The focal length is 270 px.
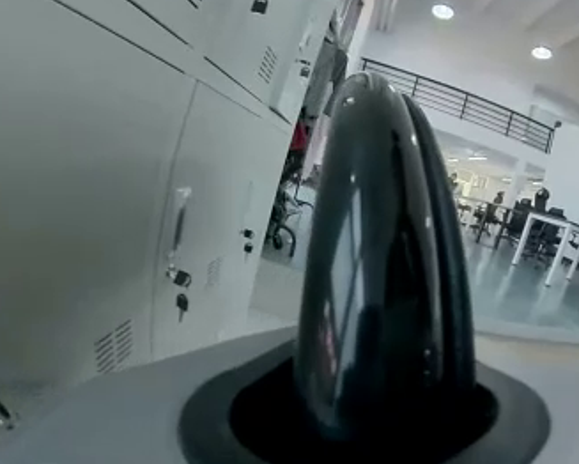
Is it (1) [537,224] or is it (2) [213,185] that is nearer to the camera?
(2) [213,185]

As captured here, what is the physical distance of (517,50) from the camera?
13.306ft

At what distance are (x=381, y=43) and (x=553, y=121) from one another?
512.3 cm

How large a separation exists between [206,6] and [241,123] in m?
0.233

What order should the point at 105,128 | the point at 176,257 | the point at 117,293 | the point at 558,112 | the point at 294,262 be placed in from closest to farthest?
the point at 105,128
the point at 117,293
the point at 176,257
the point at 294,262
the point at 558,112

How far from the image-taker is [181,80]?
0.279m

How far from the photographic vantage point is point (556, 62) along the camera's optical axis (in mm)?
3679

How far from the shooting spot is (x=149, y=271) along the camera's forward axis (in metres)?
0.362

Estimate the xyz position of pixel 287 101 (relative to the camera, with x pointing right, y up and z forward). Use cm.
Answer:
(-1.5, 34.3, 66.4)

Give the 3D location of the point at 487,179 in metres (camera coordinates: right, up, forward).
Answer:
(4.890, 1.200, 5.392)

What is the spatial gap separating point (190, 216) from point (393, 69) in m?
7.067

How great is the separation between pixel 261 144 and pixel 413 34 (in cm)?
709.8

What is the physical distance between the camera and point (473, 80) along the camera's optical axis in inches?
194.05

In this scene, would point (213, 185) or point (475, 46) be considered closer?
point (213, 185)

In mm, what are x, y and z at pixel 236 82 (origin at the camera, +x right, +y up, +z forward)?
(-94, 236, 396)

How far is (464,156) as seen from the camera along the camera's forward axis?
548.6 centimetres

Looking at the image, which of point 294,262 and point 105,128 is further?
point 294,262

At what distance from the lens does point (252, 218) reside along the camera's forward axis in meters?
0.747

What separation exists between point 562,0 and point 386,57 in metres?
4.361

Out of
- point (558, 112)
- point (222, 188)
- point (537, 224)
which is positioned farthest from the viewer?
point (558, 112)

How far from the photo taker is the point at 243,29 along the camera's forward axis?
338 millimetres

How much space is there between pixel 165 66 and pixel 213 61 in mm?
93

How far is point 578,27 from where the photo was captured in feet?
8.485
